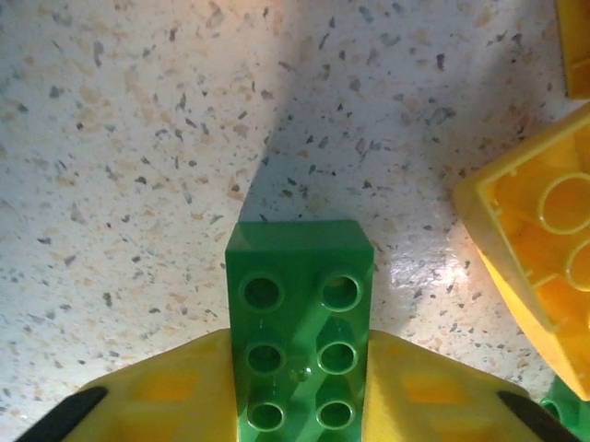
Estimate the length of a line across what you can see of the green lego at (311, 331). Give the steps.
Physical size ≈ 3.1 cm
Edge pixels: (230, 331), (368, 331)
Size in pixels = 368 - 230 = 138 px
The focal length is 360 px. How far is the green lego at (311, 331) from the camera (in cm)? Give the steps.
Depth = focal length * physical size / size in pixels = 360 * 3.1 / 138 = 8.1 cm
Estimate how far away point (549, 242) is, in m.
0.075
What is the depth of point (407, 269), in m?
0.098
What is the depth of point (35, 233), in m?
0.091
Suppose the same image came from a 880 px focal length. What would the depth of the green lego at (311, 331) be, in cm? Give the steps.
Depth = focal length * physical size / size in pixels = 880 * 3.1 / 138 = 19.8 cm
